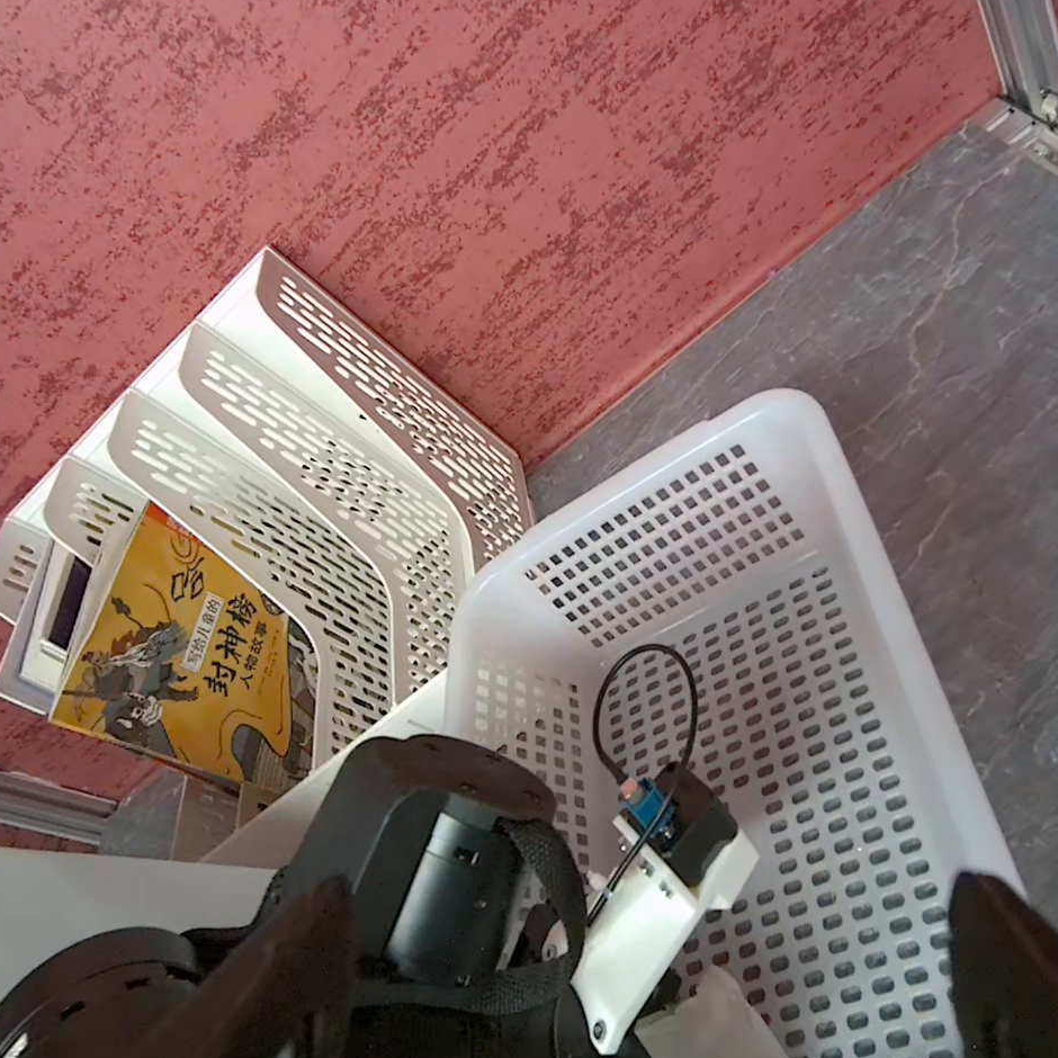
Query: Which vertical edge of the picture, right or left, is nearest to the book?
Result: left
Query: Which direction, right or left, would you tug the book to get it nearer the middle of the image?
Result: right
